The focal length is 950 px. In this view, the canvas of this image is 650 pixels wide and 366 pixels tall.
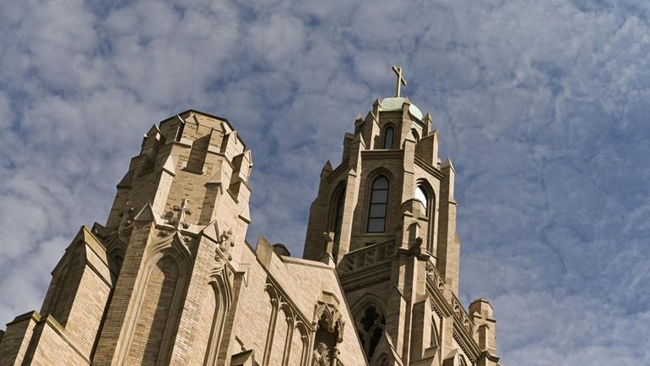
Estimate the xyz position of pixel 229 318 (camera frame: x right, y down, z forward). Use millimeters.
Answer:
(-1932, 2724, 19078)

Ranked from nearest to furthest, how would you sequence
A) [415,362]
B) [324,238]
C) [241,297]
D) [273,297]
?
[241,297] < [273,297] < [415,362] < [324,238]

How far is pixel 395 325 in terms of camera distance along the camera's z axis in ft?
112

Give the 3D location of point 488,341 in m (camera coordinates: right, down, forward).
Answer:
(6.93, 6.74, 40.16)

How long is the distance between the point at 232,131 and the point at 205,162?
1.39 m

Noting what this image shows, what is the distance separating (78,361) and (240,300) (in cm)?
418

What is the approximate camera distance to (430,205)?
141ft

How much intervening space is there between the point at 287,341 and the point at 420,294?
1233 centimetres

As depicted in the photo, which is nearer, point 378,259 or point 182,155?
point 182,155

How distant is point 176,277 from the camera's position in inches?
724

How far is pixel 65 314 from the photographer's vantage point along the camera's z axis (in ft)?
55.1

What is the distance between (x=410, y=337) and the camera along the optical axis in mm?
33750

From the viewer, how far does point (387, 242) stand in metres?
37.8

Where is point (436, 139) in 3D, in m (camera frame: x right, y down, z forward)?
(5.35, -2.08, 45.62)

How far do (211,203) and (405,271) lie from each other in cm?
1725

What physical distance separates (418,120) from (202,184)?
28444 mm

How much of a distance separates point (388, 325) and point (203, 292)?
17031 mm

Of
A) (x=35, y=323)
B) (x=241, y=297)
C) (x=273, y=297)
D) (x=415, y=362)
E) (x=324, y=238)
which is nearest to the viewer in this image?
(x=35, y=323)

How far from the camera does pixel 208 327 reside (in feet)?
61.2

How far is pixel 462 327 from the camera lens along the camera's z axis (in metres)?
38.5

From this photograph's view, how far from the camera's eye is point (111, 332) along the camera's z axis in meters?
17.1

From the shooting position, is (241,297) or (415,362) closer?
(241,297)

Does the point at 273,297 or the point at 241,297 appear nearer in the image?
the point at 241,297
